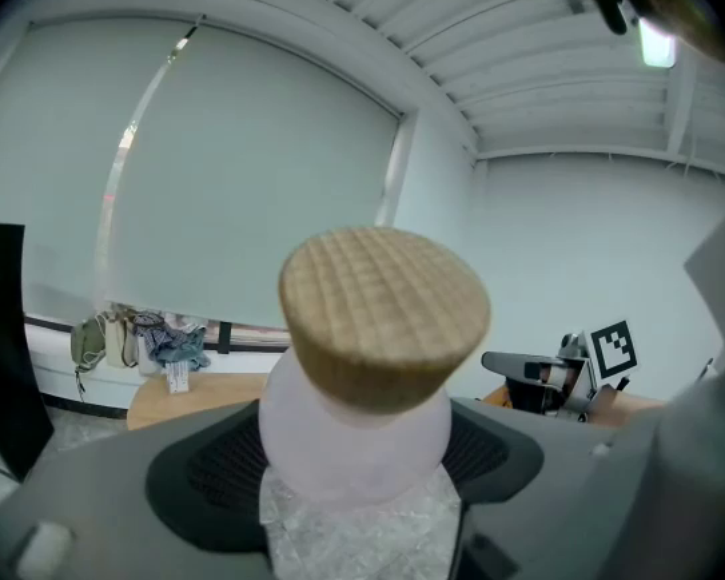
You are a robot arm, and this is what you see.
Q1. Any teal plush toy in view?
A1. No

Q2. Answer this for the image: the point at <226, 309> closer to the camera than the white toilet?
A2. I can't tell, because I don't see any white toilet.

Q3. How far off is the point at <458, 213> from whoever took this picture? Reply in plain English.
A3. Estimated at 1886 mm.

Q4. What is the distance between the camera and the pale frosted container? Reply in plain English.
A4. 40 mm.

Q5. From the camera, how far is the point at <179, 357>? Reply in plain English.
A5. That's 785 mm.

